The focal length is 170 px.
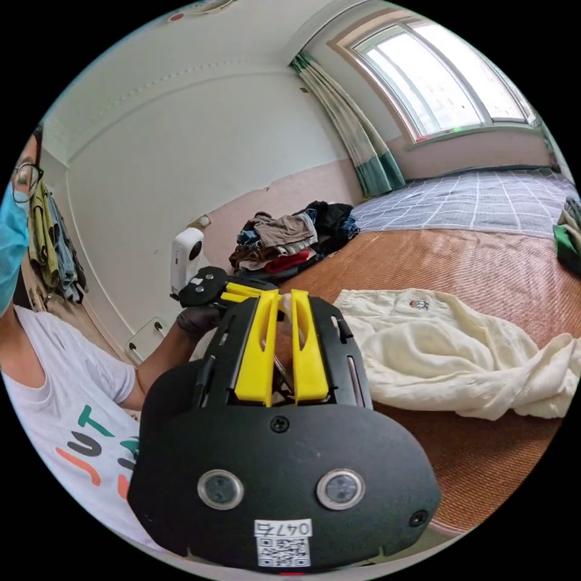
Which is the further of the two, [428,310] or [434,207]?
[434,207]

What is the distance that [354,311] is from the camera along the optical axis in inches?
14.94

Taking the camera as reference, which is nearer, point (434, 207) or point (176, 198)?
point (434, 207)

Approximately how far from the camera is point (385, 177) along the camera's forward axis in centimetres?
152.2

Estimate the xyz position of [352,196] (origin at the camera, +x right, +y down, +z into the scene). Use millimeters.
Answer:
(756, -1251, 1881)

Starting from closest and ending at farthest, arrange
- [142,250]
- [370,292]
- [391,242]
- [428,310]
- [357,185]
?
1. [428,310]
2. [370,292]
3. [391,242]
4. [142,250]
5. [357,185]

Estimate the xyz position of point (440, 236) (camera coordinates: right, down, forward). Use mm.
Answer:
(533, -210, 458)

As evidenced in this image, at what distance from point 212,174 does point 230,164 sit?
199 millimetres

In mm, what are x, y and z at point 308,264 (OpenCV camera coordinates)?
(72, -145, 791)

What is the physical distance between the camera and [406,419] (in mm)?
168

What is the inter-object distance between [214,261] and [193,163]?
3.170 ft

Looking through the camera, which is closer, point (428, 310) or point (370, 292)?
point (428, 310)

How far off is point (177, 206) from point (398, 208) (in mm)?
1757

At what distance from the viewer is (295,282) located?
72.5 centimetres

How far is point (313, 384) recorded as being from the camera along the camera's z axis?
0.208 feet

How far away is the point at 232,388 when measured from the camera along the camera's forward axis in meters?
0.060

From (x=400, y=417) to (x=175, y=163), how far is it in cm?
202.7

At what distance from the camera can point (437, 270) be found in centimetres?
35.6

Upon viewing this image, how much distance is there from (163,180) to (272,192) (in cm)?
105.5

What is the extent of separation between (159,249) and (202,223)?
460 mm

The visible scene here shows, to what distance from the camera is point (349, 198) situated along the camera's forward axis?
1.871 meters

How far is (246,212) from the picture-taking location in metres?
1.455

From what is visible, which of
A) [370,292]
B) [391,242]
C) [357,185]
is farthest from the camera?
[357,185]
